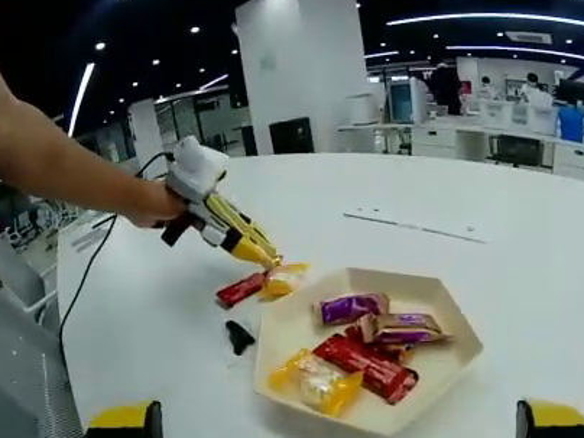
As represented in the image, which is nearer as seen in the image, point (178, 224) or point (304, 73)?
point (178, 224)

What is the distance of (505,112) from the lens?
5.787 feet

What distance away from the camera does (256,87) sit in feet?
11.022

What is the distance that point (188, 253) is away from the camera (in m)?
0.601

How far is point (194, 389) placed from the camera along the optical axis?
0.264m

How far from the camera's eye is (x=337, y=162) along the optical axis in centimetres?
116.2

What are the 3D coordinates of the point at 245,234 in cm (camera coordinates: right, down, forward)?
(-6.8, 2.2, 44.0)

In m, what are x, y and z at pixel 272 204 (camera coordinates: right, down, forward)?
(-0.050, -0.038, 0.783)

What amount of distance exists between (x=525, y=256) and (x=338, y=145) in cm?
295.2

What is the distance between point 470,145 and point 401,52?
4.246 meters

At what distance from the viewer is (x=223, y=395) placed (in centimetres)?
25.2

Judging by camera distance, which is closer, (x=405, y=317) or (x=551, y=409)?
(x=551, y=409)

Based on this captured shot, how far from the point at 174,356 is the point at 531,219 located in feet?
2.112

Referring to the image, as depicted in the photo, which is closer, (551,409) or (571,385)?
(551,409)

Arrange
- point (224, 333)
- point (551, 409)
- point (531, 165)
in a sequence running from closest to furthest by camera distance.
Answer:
point (551, 409), point (224, 333), point (531, 165)

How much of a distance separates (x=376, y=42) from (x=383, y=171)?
18.095ft

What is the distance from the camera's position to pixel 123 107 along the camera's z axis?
218.78 inches

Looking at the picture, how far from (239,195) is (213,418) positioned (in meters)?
0.771

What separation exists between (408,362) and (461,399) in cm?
6.2

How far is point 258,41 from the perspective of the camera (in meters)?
3.118

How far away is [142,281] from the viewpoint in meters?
0.531

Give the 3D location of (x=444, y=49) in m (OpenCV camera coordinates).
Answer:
(2.910, -3.687, 5.056)

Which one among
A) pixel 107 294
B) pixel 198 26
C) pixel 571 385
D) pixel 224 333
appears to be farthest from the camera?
pixel 198 26
